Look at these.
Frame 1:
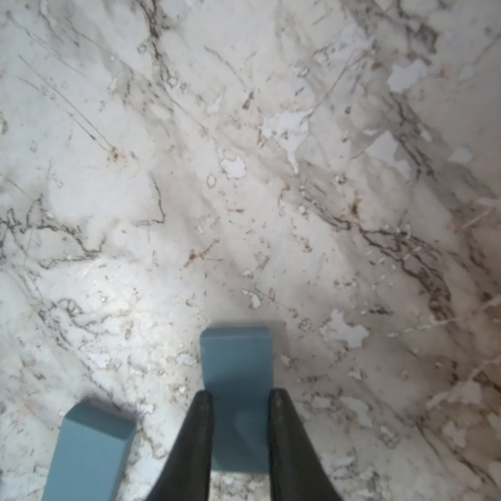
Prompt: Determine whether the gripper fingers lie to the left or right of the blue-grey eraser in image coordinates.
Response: Right

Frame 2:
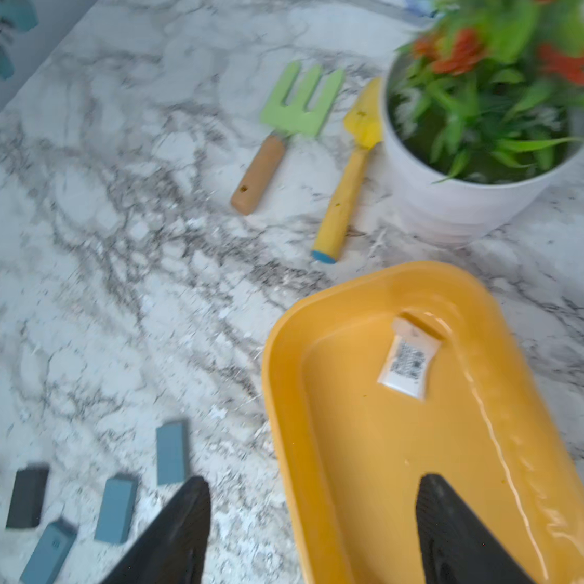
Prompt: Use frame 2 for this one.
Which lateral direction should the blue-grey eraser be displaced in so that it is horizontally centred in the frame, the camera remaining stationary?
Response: Right

